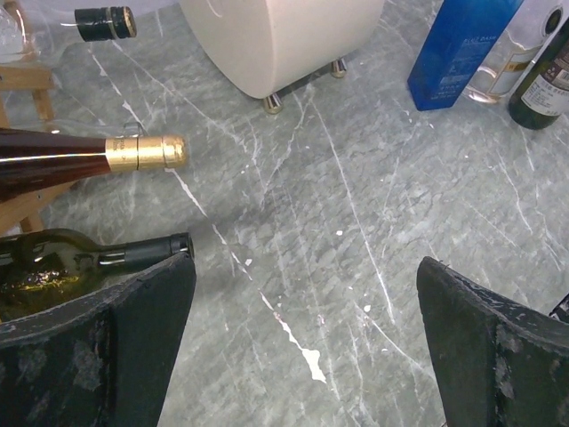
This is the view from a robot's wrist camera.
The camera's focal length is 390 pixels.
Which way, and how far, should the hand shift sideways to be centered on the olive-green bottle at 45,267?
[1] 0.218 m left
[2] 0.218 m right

[1]

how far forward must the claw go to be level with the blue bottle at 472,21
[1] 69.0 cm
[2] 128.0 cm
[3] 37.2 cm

[3]

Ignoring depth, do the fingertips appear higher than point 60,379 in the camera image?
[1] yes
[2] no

[1]

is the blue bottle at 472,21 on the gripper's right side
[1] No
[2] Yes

[2]

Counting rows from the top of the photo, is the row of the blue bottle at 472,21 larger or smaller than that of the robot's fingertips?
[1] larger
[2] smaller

[2]

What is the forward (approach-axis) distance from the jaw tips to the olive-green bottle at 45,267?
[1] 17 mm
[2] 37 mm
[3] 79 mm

[3]

